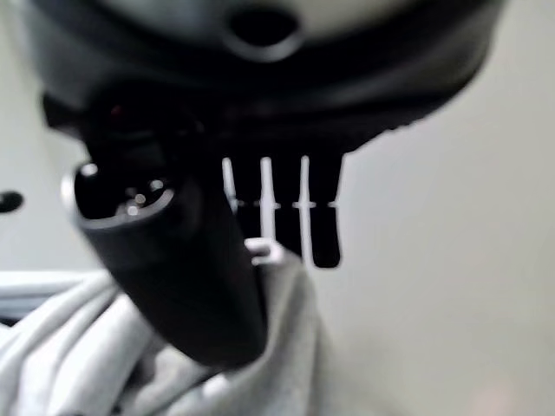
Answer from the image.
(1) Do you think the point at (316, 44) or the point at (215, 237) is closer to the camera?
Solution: The point at (316, 44)
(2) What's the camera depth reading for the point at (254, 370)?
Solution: About 10.3 centimeters
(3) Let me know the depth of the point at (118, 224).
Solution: About 6.1 centimeters
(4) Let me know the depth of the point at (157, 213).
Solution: About 6.1 centimeters
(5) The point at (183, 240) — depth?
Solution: About 6.6 centimeters
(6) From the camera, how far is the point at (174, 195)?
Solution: About 6.1 centimeters
